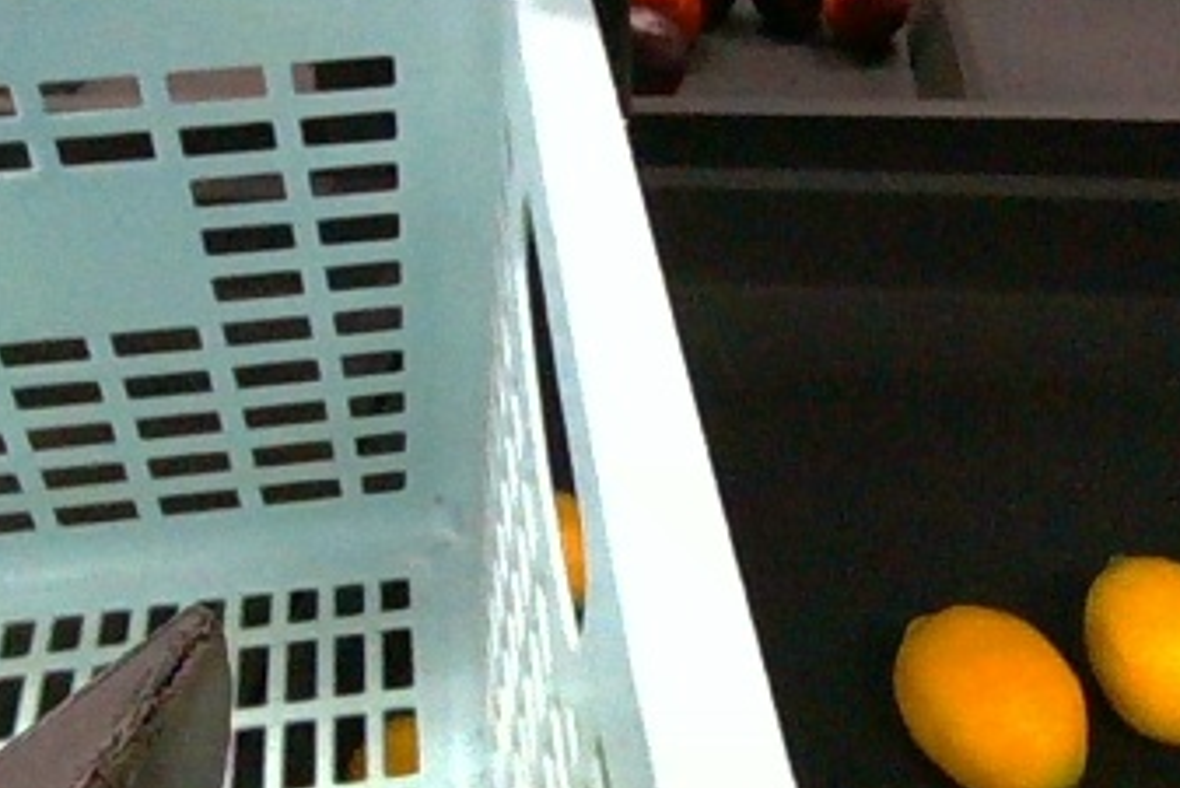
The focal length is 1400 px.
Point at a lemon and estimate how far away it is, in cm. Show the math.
Position in the image: (1164, 635)
Edge pixels: (1172, 562), (1172, 740)
Size in the image = 740 - 562 = 178 px
Real size ≈ 7.5 cm
Depth = focal length * real size / size in the image = 1400 * 7.5 / 178 = 59.0 cm
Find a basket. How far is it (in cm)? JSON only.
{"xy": [43, 285], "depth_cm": 36.1}
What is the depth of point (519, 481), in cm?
31.4
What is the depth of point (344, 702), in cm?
39.9
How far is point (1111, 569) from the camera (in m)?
0.609
